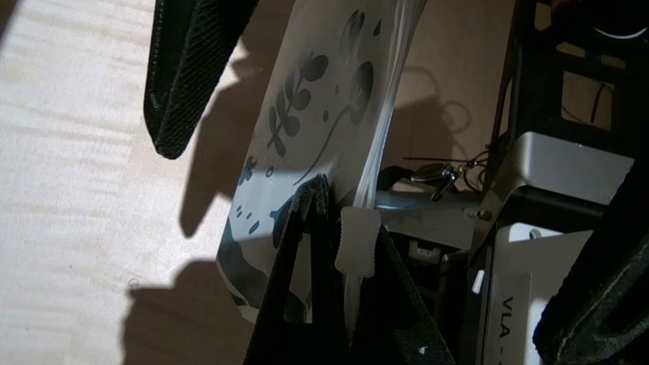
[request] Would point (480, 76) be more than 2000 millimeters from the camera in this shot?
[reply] No.
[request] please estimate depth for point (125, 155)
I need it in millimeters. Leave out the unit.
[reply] 216
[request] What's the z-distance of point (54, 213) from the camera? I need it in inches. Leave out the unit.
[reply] 7.9
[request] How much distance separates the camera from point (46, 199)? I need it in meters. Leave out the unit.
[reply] 0.200
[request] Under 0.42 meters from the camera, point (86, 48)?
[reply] Yes.
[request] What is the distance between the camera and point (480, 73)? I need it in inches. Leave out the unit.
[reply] 50.7
